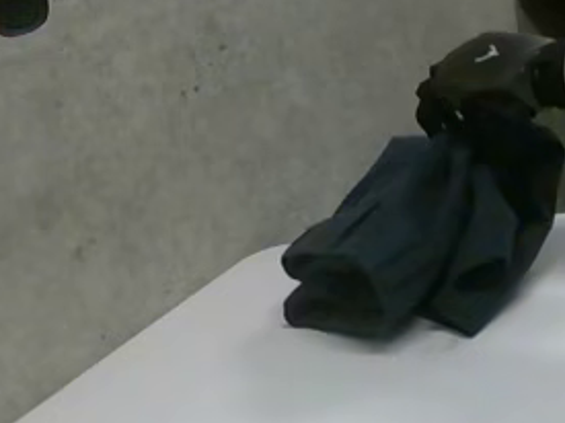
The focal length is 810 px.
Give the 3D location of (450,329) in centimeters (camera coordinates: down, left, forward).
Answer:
(8.9, -12.7, 60.1)

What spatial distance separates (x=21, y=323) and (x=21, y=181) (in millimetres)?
132

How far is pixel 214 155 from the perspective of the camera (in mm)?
967

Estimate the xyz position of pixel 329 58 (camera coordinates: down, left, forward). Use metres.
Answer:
(-0.220, -0.069, 1.155)

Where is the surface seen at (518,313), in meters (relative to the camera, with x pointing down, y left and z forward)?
(0.075, -0.176, 0.590)

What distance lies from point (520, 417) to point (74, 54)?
57.7cm

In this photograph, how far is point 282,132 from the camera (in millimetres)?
1063

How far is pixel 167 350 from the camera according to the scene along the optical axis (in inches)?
30.50

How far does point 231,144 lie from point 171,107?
10.1cm

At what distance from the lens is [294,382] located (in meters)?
0.609

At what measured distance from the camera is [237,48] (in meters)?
1.011

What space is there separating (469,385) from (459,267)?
0.338 feet

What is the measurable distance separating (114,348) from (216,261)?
0.564 feet

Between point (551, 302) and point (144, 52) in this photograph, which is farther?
point (144, 52)

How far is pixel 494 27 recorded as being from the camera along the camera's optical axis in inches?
62.04

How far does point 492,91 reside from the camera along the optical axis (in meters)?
0.617

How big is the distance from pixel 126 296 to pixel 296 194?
309mm

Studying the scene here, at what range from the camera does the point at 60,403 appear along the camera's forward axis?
0.743 m

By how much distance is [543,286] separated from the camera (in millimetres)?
618
